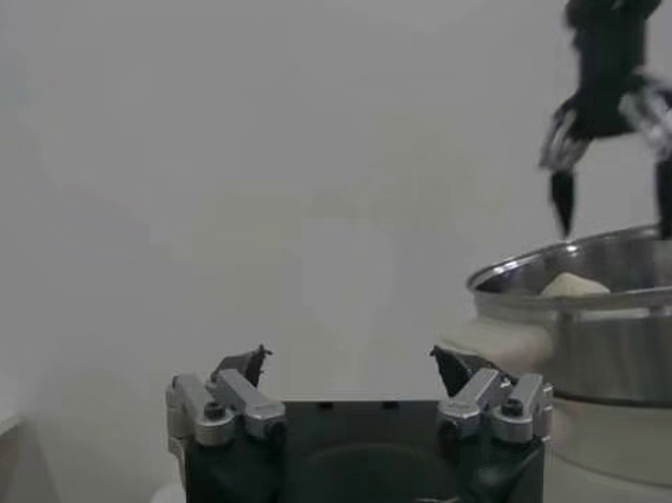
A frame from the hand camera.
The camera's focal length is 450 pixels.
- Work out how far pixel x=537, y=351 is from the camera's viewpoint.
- About 0.305 metres.
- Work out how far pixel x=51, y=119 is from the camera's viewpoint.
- About 0.637 metres.
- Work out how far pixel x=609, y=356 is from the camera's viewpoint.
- About 0.280 metres.
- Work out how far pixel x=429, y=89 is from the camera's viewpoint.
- About 0.677 metres.
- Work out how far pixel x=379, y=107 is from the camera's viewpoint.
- About 0.674 metres.
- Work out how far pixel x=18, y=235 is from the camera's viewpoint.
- About 0.650 metres.
